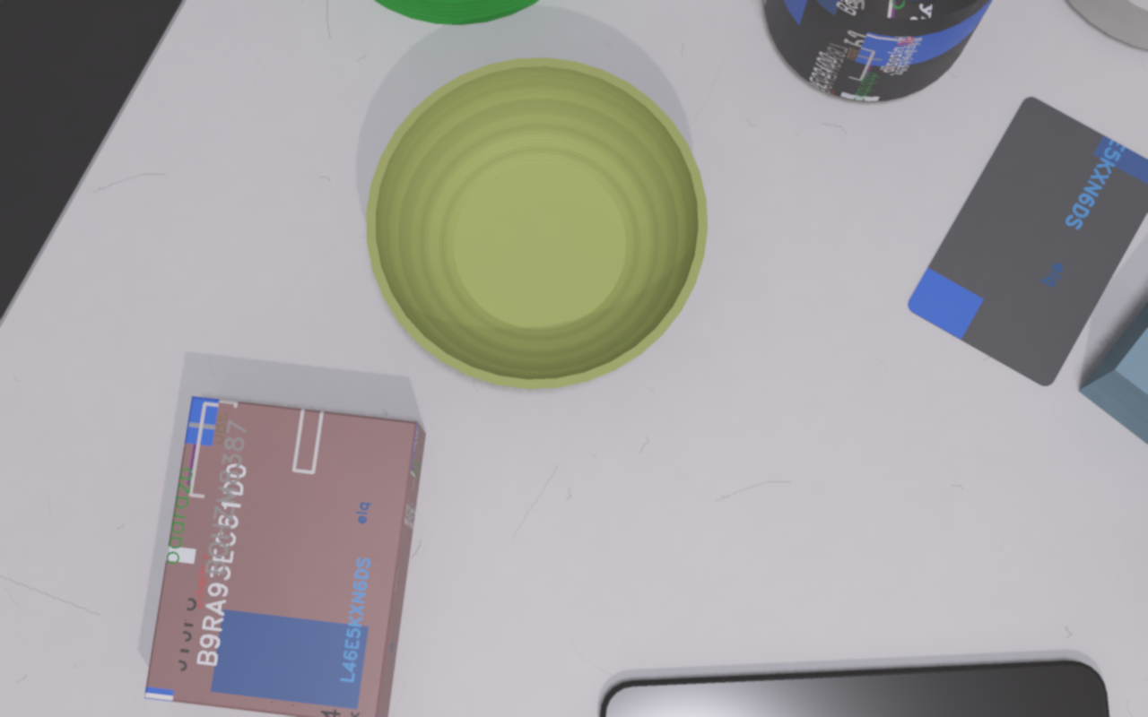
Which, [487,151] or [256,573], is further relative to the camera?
[487,151]

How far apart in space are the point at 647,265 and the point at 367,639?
15.0 cm

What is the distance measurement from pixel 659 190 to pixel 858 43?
8.0 cm

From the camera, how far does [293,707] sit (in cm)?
52.1

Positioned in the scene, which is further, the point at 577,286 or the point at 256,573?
the point at 577,286

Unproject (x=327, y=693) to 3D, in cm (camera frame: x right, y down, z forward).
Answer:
(-7.5, 10.2, 52.2)

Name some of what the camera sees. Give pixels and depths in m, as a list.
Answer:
- card [1036, 242]: 0.572 m

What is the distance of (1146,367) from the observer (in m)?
0.52

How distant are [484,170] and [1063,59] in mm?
200

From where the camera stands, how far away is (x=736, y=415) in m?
0.56

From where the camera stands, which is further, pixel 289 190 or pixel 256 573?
pixel 289 190

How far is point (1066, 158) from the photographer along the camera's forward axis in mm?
577

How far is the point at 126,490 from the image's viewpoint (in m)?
0.56

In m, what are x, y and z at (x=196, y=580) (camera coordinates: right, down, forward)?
(-0.116, 0.068, 0.529)

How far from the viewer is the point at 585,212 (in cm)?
57.3

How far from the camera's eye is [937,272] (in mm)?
571

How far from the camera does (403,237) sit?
0.56 meters

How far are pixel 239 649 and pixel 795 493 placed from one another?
183 mm
